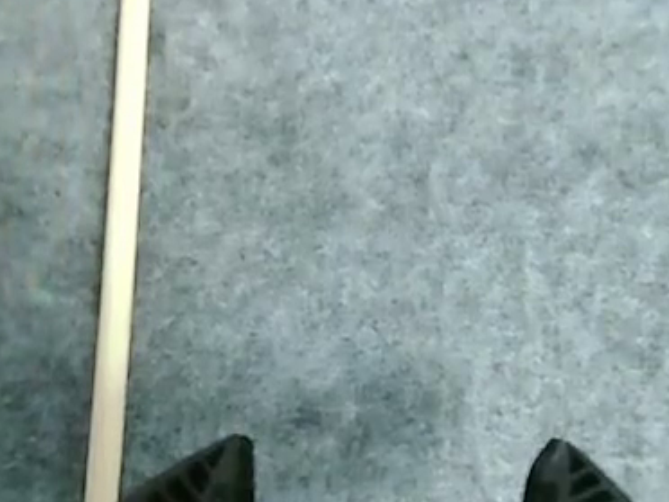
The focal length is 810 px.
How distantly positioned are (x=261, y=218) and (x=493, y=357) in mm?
50

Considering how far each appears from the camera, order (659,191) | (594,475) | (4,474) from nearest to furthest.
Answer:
1. (594,475)
2. (4,474)
3. (659,191)

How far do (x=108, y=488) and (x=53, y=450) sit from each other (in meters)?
0.012

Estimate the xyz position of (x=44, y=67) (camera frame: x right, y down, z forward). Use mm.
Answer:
(-56, -35, 158)

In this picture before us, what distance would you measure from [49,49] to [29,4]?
0.41 inches

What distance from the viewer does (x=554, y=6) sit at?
16.8 cm

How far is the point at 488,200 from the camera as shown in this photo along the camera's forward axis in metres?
0.157

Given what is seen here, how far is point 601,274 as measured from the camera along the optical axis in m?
0.154

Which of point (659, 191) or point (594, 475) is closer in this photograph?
point (594, 475)

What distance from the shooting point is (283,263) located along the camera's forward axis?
151 mm

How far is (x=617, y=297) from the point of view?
0.153 metres

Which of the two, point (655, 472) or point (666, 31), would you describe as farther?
point (666, 31)

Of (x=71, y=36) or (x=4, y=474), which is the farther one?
(x=71, y=36)

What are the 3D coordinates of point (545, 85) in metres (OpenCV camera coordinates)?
(0.041, -0.032, 0.164)

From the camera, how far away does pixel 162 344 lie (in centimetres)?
14.6

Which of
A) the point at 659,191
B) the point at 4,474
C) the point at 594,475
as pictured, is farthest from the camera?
the point at 659,191

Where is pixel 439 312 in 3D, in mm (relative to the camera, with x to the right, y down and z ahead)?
(20, 11, 150)

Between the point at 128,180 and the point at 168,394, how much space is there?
0.134 ft

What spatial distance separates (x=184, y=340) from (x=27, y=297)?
30 millimetres

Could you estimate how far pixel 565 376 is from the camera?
149 millimetres

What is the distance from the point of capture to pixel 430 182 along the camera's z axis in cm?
15.7

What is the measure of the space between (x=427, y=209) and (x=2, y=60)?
0.285 feet

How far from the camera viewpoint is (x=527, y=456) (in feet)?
0.476
